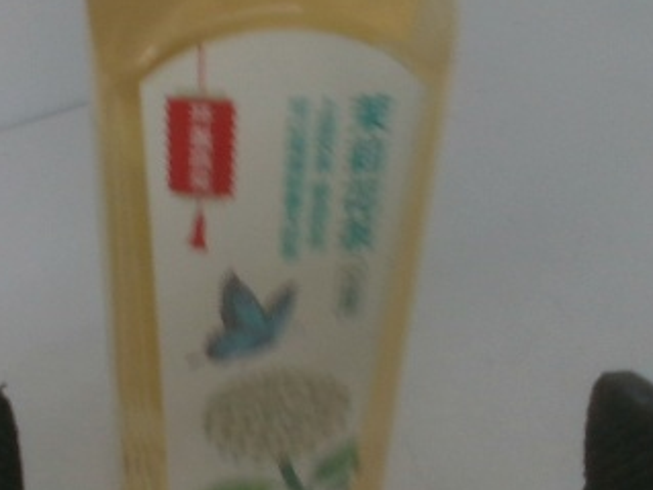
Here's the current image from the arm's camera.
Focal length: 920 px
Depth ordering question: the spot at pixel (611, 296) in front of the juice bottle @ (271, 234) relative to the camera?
nope

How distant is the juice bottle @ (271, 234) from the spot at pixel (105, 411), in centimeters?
11.7 centimeters

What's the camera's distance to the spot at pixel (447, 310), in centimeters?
28.7 centimeters

